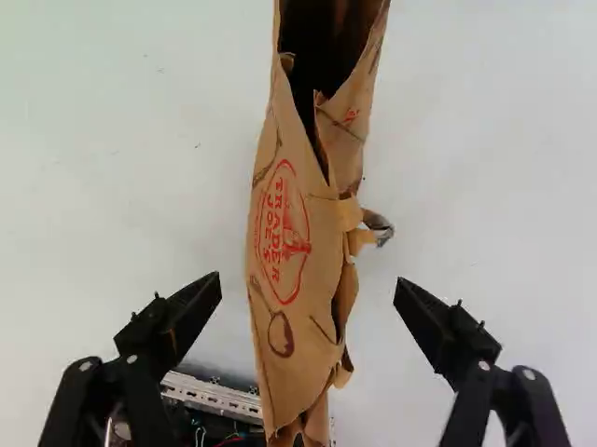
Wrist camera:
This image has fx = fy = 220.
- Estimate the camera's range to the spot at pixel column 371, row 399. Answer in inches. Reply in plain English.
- Looking through the camera, the spot at pixel column 371, row 399 is about 25.1 inches away.
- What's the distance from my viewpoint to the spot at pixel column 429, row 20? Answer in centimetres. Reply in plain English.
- From where the picture was taken, the spot at pixel column 429, row 20 is about 38.8 centimetres away.
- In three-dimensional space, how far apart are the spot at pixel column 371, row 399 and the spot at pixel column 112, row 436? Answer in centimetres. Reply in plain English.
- The vector from the spot at pixel column 371, row 399 to the spot at pixel column 112, row 436 has a length of 63.6 centimetres.
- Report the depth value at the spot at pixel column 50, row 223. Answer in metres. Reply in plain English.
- From the viewpoint of this photo, the spot at pixel column 50, row 223 is 0.489 metres away.
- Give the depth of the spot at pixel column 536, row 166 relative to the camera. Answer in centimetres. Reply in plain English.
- The range from the camera to the spot at pixel column 536, row 166 is 46.4 centimetres.
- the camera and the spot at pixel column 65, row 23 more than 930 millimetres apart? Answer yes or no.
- no
